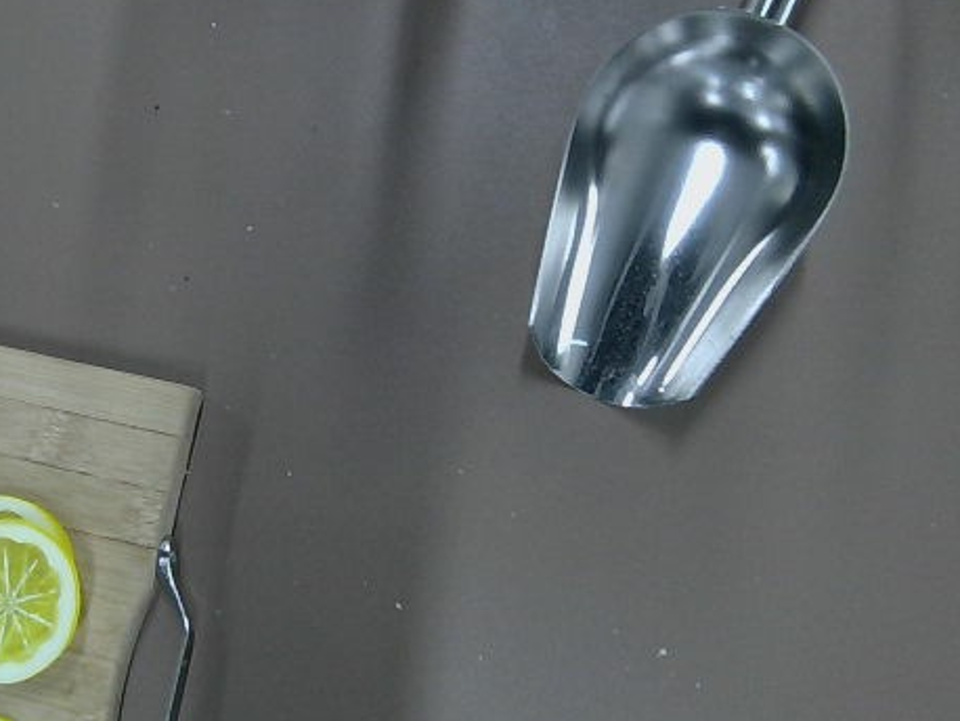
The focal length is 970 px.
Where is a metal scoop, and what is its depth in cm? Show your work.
Location: (699, 181)
Edges: (590, 91), (839, 174)
Span in the image = √((839 - 590)² + (174 - 91)²) = 262 px
True span ≈ 9.4 cm
Depth = focal length · true span / span in the image = 970 · 9.4 / 262 = 34.8 cm
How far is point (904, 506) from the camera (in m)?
0.37
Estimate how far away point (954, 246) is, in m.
0.38
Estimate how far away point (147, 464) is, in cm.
38.3
